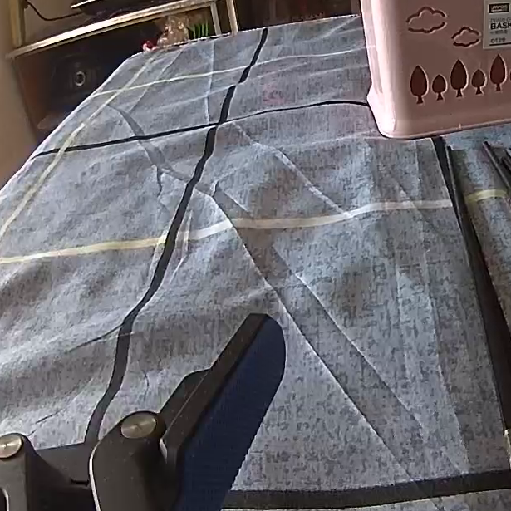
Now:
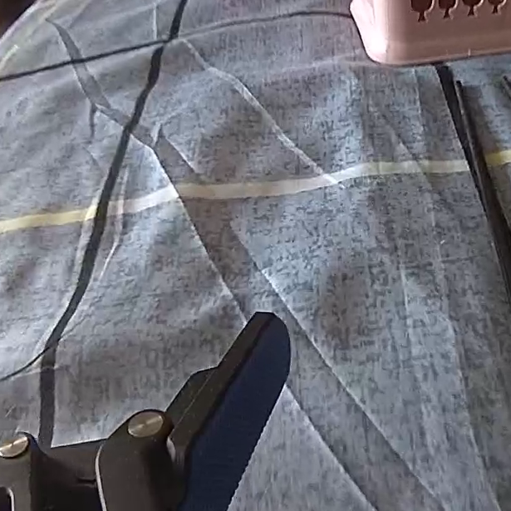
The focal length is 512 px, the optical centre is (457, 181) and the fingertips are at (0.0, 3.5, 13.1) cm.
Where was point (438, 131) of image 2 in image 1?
[431, 181]
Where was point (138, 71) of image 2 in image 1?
[195, 145]
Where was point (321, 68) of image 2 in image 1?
[343, 141]
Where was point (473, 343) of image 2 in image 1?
[445, 313]
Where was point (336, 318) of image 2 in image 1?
[347, 299]
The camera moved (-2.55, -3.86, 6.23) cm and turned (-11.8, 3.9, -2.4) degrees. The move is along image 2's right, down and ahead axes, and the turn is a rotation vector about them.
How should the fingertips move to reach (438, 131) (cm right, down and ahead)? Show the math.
In image 1: (431, 181)
Lens distortion: small
Corrected for the turn = (431, 181) rotated by (11.8, -3.9, 2.4) degrees = (397, 72)
Shift in y = 72 - 131 = -59 px
Pixels from centre = 72 - 181 = -109 px
Depth = (focal length × move down - pixels from centre × move ahead) / shift = (512 × (-3.86) - (-109) × 6.23) / (-59) = (-1976.32 - (-679.07)) / (-59) = -1297.25 / (-59) = 22.0 cm
Right of the camera = (x - centre x) × depth / focal length = (438 - 457) × 22.0 / 512 = -0.8 cm
Down from the camera = (y - centre y) × depth / focal length = (131 - 181) × 22.0 / 512 = -2.1 cm
Offset = (right, down, depth) - fingertips = (-0.8, -2.1, 22.0) - (0.0, 3.5, 13.1) = (-0.8, -5.6, 8.9) cm
Between the fingers? no
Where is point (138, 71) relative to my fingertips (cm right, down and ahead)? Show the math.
In image 1: (195, 145)
Lens distortion: too large to triangulate
Depth by eye ≈ 25.8 cm
Right of the camera ≈ -19.1 cm
Down from the camera ≈ -6.6 cm
Offset = (right, down, depth) - fingertips = (-19.1, -6.6, 25.8) - (0.0, 3.5, 13.1) = (-19.1, -10.1, 12.7) cm
Between the fingers? no
